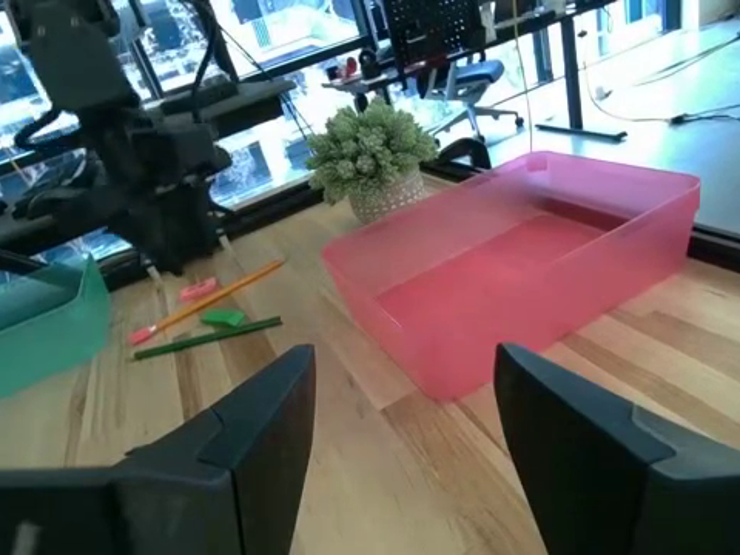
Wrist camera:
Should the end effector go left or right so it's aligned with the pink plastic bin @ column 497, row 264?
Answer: It's right for the pink plastic bin @ column 497, row 264.
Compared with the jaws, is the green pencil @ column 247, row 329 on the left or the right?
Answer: The green pencil @ column 247, row 329? left.
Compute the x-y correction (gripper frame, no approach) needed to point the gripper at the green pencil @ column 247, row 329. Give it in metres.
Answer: Go 0.126 m left and 0.163 m down.
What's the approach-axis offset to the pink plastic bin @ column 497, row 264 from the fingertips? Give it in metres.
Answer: I'd say 0.349 m.
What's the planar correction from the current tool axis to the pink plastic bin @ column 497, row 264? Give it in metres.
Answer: You'd move 0.113 m right and 0.096 m down.
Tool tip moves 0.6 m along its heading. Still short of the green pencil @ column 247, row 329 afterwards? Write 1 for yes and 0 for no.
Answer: 0
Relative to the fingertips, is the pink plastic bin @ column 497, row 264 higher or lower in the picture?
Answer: In the picture, the pink plastic bin @ column 497, row 264 appears higher than the fingertips.
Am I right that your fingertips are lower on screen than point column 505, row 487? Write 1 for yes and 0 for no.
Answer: 0.
